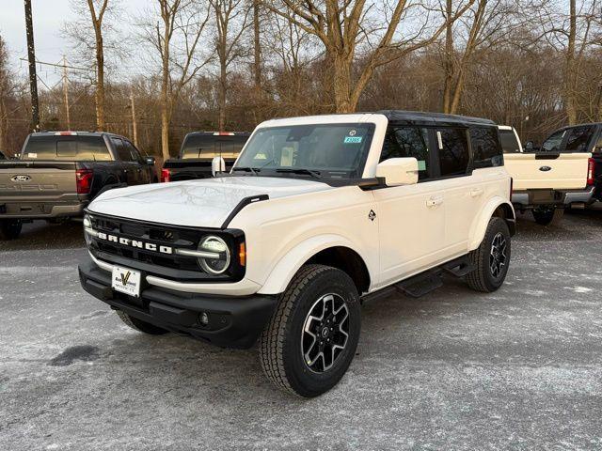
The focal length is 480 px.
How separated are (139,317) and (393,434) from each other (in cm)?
168

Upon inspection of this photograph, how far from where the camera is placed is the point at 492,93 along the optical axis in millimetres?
28906

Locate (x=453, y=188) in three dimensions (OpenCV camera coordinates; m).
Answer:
(1.43, -0.35, 4.48)

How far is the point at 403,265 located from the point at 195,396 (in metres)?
1.87

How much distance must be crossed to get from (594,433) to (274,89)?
61.6 ft

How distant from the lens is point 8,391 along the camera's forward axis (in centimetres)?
319

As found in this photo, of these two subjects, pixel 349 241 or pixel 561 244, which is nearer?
pixel 349 241

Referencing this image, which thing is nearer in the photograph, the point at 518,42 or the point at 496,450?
the point at 496,450

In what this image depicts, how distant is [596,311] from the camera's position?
464cm

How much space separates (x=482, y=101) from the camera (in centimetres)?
2919

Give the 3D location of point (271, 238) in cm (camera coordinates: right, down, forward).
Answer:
(-17, 7, 276)

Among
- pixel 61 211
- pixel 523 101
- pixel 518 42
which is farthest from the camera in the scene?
pixel 523 101

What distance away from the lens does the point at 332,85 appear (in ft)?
55.0

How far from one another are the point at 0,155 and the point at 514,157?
527 inches

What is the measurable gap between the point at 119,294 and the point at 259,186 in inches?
46.6

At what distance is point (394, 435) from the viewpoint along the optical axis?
8.76ft

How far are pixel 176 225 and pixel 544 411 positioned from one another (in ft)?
8.05

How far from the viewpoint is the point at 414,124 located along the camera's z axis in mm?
4172

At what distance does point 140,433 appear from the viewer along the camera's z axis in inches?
107

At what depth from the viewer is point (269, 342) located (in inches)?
111

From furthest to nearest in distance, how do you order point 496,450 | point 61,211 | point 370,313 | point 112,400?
point 61,211 → point 370,313 → point 112,400 → point 496,450

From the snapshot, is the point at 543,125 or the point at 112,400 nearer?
the point at 112,400

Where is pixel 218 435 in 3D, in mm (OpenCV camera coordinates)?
(-463, 1181, 2697)
